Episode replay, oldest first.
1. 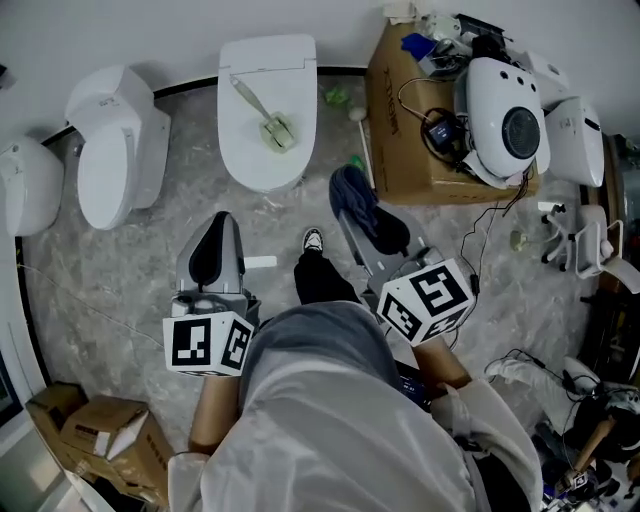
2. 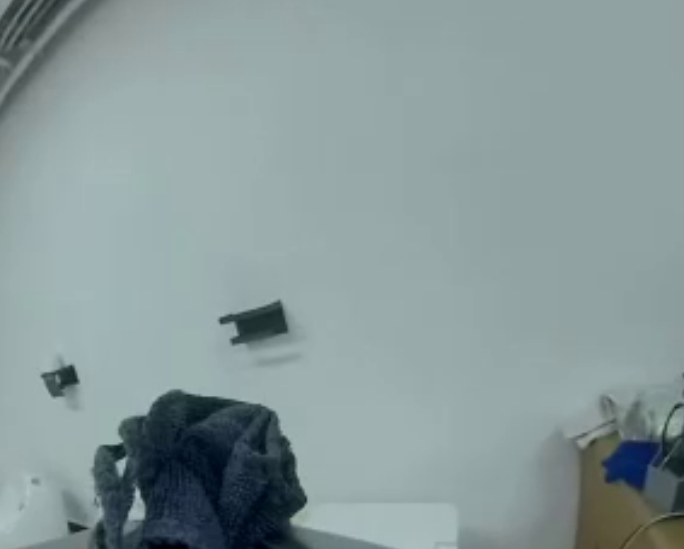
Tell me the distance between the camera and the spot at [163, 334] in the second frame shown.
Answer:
roughly 1153 millimetres
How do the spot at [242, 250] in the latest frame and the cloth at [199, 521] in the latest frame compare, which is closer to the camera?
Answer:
the cloth at [199, 521] in the latest frame
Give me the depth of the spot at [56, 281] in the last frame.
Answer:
roughly 1271 millimetres
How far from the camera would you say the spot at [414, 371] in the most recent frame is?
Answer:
roughly 967 millimetres
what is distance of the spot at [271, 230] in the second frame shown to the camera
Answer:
roughly 1026 millimetres
